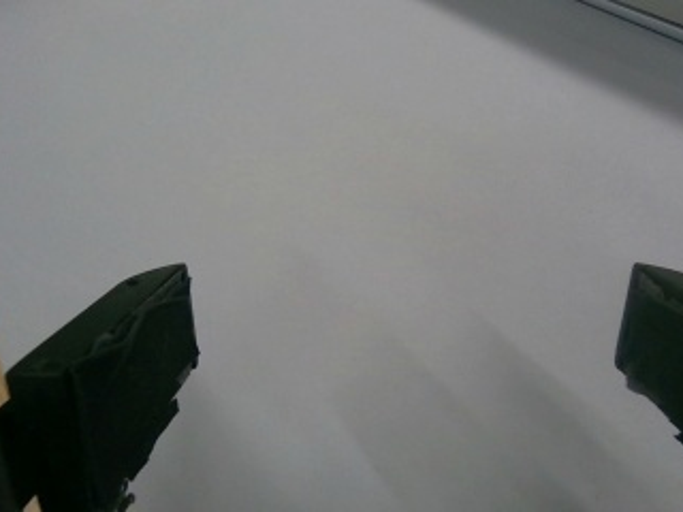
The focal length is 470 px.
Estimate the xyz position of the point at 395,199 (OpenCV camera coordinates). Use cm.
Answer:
(2.0, -2.0, 16.5)

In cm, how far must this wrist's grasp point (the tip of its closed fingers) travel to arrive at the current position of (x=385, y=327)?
3.3

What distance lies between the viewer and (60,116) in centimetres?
22.3

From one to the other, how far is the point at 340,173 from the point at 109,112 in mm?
120

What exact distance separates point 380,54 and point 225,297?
0.428 ft

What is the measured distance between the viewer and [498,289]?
141 millimetres

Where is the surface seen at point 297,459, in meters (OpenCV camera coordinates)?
(-0.012, 0.055, 0.125)

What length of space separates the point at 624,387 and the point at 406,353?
59mm

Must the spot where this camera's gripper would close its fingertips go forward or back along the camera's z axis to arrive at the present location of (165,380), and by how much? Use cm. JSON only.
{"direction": "back", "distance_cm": 3.1}

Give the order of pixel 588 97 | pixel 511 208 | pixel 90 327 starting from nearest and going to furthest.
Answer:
pixel 90 327 < pixel 511 208 < pixel 588 97

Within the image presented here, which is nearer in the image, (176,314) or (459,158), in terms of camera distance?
(176,314)

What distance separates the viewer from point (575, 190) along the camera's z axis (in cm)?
15.4

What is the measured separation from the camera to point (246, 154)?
7.45 inches

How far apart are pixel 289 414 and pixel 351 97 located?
131 millimetres

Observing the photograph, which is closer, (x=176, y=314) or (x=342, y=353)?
(x=176, y=314)

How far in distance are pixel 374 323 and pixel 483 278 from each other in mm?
37

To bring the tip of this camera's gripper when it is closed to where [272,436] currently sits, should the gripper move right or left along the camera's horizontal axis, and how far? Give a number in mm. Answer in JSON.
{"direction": "left", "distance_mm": 34}

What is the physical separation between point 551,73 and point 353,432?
0.16 meters

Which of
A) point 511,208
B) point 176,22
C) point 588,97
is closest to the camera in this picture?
point 511,208

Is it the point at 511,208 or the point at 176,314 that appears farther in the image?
the point at 511,208

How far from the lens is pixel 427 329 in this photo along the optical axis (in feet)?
0.45

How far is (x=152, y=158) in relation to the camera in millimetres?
197

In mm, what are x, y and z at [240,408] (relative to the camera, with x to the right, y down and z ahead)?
(-29, 44, 135)

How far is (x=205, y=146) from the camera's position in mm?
196

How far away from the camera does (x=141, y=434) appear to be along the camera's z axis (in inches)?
2.91

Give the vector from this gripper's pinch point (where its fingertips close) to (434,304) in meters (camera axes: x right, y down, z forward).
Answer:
(0.014, 0.008, 0.030)

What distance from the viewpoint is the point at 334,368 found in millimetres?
137
